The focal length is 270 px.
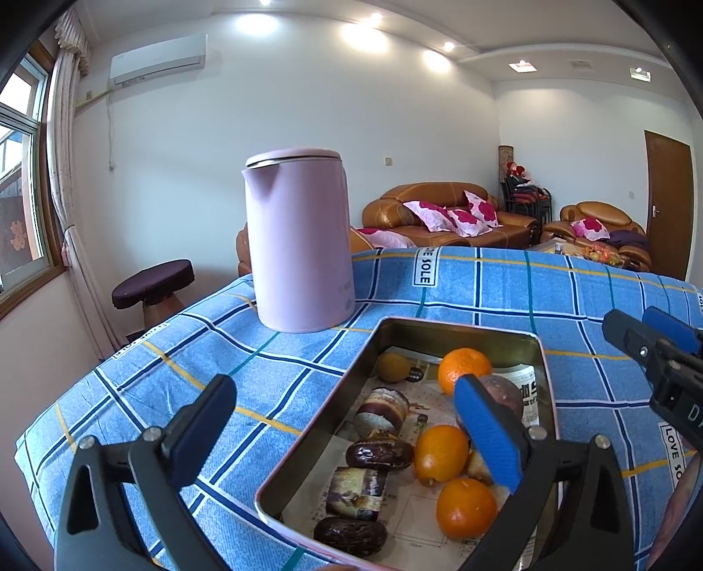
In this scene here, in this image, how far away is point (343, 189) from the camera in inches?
12.13

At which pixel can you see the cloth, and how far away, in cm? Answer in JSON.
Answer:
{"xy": [483, 281], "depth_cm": 33.3}

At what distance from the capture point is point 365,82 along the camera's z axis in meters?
2.00

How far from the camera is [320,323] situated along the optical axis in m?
0.32

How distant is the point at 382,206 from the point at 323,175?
85.93 inches

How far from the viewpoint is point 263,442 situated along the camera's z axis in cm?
18.0

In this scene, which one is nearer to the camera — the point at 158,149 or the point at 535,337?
the point at 535,337

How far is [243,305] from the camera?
0.37 m

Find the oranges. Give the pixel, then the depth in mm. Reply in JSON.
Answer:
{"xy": [466, 507], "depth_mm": 93}

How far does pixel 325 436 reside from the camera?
0.545ft

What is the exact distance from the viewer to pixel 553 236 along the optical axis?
235.3 centimetres

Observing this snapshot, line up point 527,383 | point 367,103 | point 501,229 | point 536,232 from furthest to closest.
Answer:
1. point 536,232
2. point 501,229
3. point 367,103
4. point 527,383

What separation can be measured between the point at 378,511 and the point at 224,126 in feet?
7.44

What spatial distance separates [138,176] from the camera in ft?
4.51

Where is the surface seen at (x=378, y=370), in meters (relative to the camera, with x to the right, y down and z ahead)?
(0.030, 0.060, 0.225)

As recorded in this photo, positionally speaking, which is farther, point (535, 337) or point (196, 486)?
point (535, 337)

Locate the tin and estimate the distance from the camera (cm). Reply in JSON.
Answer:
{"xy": [538, 353], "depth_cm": 17.7}

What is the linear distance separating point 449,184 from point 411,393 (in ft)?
9.84

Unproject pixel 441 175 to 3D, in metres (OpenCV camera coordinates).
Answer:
(1.164, -1.495, 2.798)

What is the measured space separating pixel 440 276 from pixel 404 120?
2.79 metres
